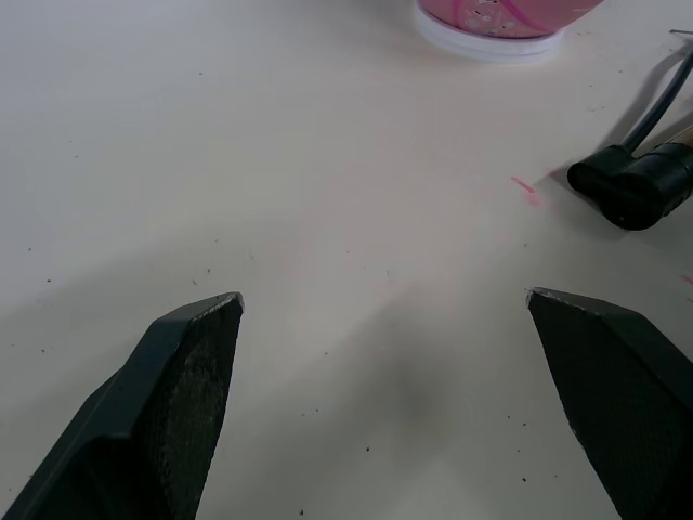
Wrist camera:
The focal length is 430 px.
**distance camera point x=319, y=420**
I'd estimate 12.6 cm.

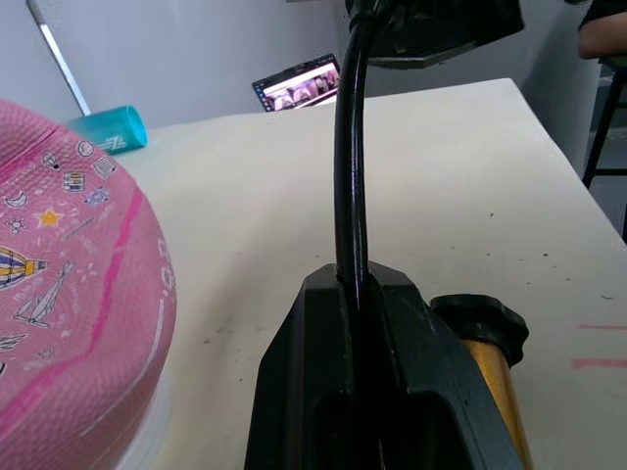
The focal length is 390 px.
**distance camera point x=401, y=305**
I'd estimate 7.0 cm.

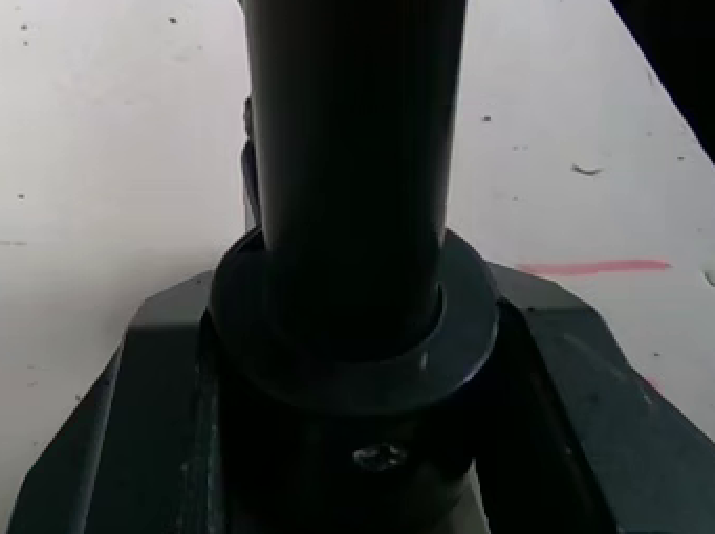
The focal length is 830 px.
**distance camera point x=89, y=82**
I'd estimate 13.5 cm.

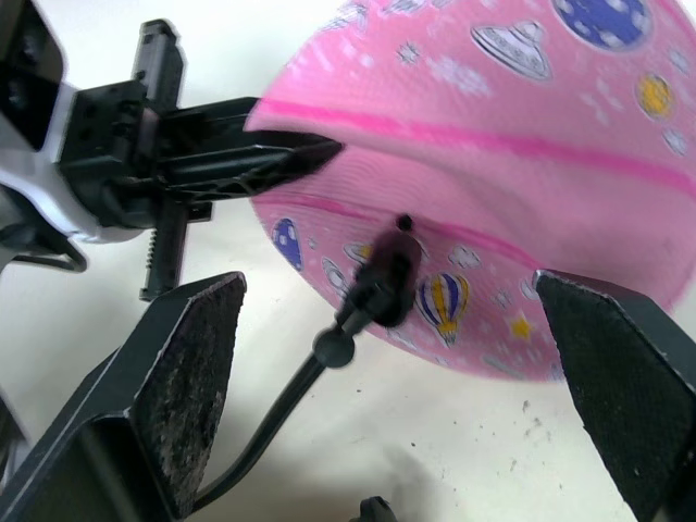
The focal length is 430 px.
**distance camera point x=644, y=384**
I'd estimate 6.4 cm.

